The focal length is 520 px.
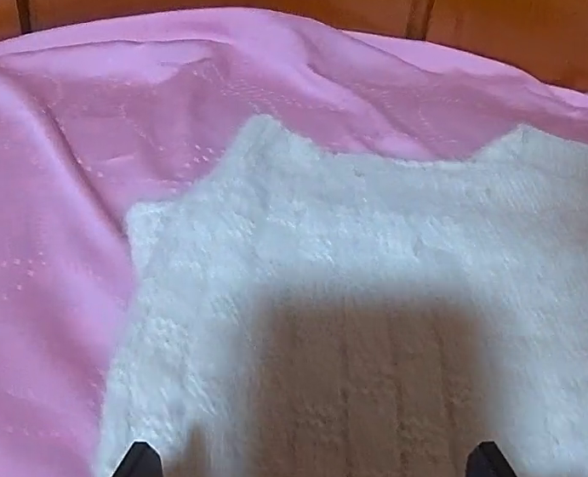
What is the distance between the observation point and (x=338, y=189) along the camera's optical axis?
25.4 centimetres

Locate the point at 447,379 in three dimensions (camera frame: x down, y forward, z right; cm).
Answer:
(5.2, 18.5, 5.8)

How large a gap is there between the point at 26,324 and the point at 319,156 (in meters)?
0.168

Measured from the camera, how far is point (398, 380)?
0.184 meters

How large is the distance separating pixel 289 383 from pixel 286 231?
73 mm

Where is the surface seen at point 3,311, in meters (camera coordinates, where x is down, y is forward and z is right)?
(0.030, 0.216, -0.136)

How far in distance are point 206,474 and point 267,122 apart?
199 millimetres

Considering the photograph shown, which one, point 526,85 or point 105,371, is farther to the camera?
point 526,85

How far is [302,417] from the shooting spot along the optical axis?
168 mm

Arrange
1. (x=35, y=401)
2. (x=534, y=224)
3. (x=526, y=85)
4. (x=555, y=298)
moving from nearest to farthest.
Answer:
(x=35, y=401)
(x=555, y=298)
(x=534, y=224)
(x=526, y=85)

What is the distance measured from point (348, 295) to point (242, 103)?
0.653 feet

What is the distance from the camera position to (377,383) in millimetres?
181

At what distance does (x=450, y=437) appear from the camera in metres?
0.166

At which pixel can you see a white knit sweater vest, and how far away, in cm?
(396, 279), 21.8 cm

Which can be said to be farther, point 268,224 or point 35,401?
point 268,224

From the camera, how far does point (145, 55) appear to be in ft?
1.268

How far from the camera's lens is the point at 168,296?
200mm

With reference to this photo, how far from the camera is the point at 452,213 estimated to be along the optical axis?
25.4 cm
